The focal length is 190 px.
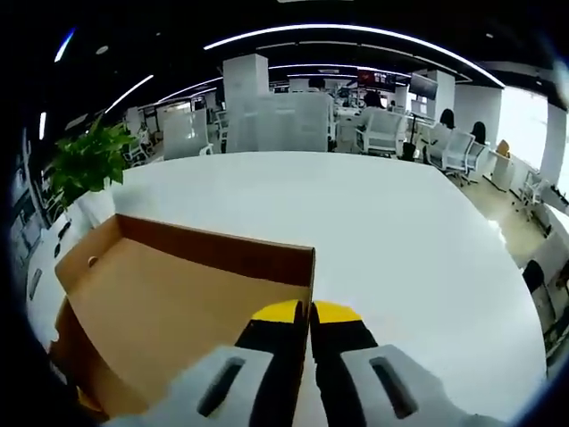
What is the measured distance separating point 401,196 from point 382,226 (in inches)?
5.83

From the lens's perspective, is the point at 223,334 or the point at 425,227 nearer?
the point at 223,334

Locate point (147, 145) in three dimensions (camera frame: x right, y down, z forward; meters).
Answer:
(-3.662, -1.813, 3.771)

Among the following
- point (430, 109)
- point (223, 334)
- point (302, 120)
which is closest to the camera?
point (223, 334)

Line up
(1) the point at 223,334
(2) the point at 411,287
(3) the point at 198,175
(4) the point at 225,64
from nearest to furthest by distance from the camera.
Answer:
(1) the point at 223,334 < (2) the point at 411,287 < (3) the point at 198,175 < (4) the point at 225,64

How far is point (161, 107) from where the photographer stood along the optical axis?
399.1 cm

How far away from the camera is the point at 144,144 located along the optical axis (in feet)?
11.941

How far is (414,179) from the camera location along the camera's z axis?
47.1cm

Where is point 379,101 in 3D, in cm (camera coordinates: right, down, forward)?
(139.2, -171.7, 220.8)

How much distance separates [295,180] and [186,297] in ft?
1.280

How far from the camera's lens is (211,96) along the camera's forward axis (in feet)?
13.166

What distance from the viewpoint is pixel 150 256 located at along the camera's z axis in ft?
0.654

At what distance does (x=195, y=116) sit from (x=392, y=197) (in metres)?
1.599

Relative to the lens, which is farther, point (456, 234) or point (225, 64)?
point (225, 64)

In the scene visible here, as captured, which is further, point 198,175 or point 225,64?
point 225,64

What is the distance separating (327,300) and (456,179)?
3558 millimetres

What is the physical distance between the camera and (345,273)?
0.237 m

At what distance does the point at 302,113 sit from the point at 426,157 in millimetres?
2341

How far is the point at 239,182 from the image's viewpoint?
1.629ft

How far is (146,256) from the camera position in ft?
0.655

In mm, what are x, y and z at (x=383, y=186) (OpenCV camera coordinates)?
(255, -72, 435)

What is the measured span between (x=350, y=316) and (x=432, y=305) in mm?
194

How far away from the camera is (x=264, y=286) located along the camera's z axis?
16.8 cm
